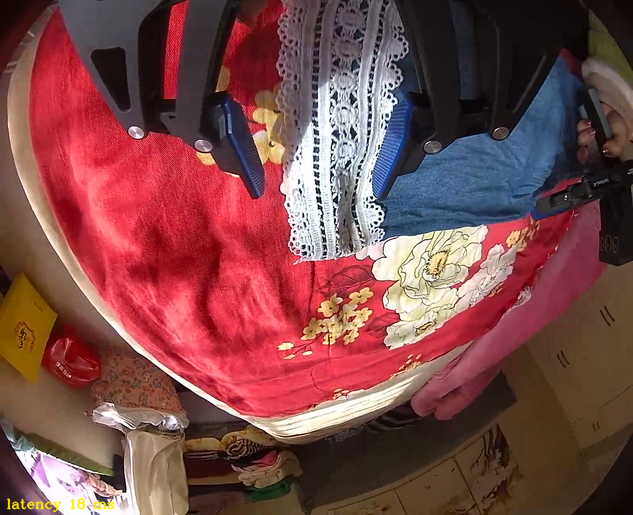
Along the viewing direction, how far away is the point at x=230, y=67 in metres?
0.087
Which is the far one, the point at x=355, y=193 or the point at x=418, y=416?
point at x=418, y=416
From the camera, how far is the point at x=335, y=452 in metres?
1.378
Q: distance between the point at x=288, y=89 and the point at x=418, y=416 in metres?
1.847
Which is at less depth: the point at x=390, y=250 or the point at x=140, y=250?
point at x=140, y=250
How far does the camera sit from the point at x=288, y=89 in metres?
0.100
